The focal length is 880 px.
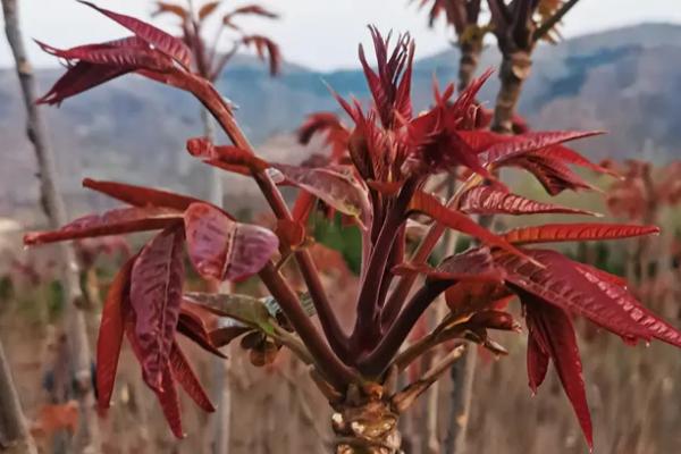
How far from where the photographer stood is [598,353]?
76.1 inches

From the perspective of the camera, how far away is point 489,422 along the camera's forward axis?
1.65 m

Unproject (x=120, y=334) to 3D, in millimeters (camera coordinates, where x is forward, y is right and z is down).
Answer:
(334, -84, 41)

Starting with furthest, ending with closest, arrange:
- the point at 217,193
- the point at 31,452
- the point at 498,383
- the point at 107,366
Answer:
the point at 498,383 → the point at 217,193 → the point at 31,452 → the point at 107,366

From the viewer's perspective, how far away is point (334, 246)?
94.6 inches

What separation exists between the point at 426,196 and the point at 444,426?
154 centimetres

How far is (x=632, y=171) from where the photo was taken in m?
1.74

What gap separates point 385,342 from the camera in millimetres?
369

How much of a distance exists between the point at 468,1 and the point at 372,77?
1.96 feet

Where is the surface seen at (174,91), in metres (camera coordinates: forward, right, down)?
(2.90, -0.55, -0.45)

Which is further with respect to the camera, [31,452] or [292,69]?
[292,69]

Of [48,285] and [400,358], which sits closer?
[400,358]

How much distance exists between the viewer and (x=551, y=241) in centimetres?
35

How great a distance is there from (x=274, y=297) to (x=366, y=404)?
0.20 feet

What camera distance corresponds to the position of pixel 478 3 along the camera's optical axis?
0.92 m

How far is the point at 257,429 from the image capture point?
169 centimetres

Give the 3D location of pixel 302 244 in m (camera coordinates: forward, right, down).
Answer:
(0.36, -0.02, 0.01)

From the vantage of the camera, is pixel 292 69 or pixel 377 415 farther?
pixel 292 69

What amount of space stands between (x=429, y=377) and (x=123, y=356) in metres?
1.59

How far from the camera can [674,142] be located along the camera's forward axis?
329 centimetres

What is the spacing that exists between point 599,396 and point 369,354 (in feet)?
4.60

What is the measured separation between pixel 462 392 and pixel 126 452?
899 mm

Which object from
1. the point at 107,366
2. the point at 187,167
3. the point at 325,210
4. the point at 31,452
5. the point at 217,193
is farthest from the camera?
the point at 187,167
